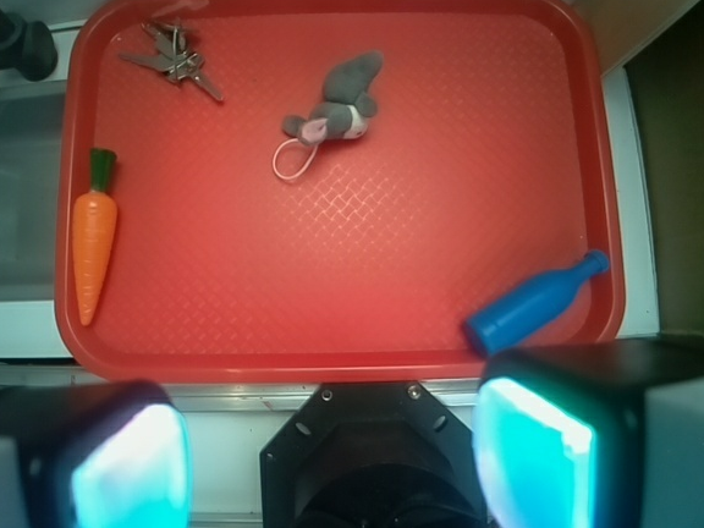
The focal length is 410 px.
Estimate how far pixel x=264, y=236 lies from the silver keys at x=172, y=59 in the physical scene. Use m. About 0.161 m.
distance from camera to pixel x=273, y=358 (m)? It's 0.290 m away.
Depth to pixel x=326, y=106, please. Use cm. 29.1 cm, roughly.
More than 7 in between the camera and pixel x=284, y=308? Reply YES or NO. YES
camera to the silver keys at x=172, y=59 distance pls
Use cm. Its depth is about 30.7 cm.
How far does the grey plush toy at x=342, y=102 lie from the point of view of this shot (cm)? 29.6 cm.
